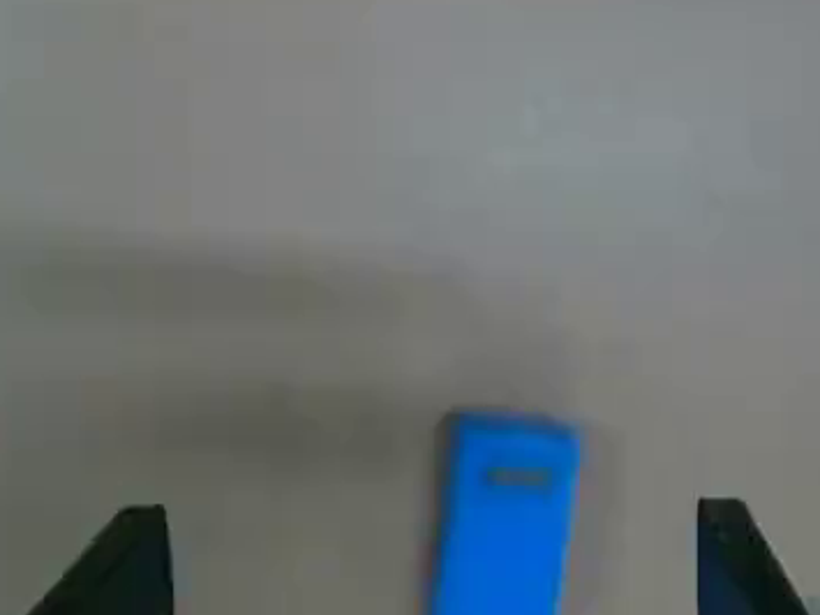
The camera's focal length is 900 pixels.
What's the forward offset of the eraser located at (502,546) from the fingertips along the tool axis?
It's 8.2 inches.
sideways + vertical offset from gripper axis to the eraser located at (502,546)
You'd go 0.5 inches right and 4.7 inches down.
